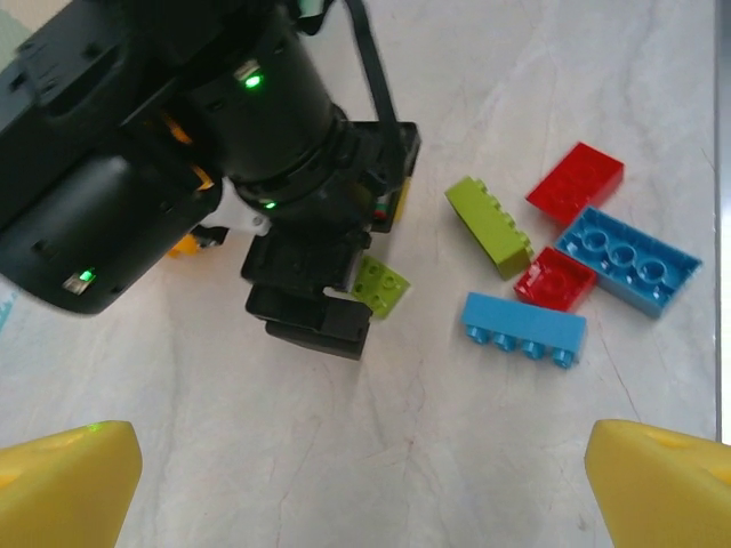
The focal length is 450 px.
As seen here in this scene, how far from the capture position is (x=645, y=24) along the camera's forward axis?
0.997 ft

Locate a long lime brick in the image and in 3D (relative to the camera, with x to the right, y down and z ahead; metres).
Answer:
(488, 225), at (0.078, -0.030, 0.270)

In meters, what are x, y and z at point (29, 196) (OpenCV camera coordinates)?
(-0.099, -0.024, 0.134)

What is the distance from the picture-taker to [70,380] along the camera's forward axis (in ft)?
1.48

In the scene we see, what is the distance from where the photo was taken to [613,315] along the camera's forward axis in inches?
9.82

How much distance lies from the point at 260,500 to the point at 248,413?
62mm

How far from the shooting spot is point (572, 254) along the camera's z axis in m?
0.26

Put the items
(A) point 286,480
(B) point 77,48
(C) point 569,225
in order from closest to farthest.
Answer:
(B) point 77,48
(C) point 569,225
(A) point 286,480

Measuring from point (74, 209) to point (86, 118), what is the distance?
0.03 meters

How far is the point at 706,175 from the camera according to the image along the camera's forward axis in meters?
0.25

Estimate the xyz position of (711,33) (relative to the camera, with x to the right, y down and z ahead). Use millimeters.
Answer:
(223, -153, 281)

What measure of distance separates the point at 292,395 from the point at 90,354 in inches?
10.11

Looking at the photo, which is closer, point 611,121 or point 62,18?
point 62,18

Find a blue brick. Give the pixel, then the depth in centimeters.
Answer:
(629, 258), 24.3 centimeters

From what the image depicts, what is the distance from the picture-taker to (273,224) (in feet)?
0.71

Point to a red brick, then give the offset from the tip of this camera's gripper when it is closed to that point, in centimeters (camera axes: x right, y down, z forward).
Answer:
[576, 183], offset (12.8, -9.0, 17.2)

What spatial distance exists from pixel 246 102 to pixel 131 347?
0.36 metres

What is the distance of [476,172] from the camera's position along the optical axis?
1.059 feet

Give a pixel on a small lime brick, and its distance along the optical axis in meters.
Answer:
[380,283], 0.315 meters

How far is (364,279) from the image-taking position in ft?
1.05

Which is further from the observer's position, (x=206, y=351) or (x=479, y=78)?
(x=206, y=351)
